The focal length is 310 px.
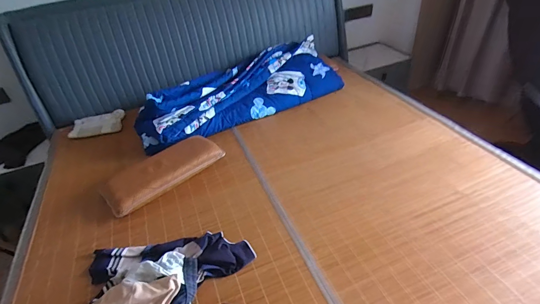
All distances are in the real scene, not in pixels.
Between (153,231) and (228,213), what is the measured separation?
0.891 feet

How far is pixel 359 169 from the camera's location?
4.309 feet

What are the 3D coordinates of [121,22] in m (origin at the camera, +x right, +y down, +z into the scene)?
(-0.794, -0.692, 1.667)

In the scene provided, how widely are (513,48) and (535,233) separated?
143.6cm

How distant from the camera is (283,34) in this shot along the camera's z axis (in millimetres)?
1979

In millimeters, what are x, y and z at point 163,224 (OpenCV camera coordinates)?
(-381, 258, 1113)

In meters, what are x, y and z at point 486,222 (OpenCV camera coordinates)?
(0.696, 0.226, 0.997)

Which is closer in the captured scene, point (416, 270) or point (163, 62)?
point (416, 270)

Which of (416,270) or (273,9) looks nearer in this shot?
(416,270)

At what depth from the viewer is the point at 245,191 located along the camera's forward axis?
1202mm

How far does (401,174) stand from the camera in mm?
1248

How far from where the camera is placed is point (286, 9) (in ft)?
6.435

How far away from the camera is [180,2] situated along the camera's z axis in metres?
1.765

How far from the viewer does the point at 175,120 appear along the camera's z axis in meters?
1.434

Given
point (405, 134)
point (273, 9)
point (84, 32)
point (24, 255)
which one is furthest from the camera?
point (273, 9)

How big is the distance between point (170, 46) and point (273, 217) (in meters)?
1.229

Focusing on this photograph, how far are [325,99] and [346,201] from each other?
29.17 inches

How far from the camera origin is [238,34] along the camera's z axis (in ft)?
6.258

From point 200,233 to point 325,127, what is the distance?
804 millimetres

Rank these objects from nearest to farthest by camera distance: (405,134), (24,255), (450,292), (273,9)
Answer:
(450,292), (24,255), (405,134), (273,9)

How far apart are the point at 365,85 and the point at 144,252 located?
1500mm

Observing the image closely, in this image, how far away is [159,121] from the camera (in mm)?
1422
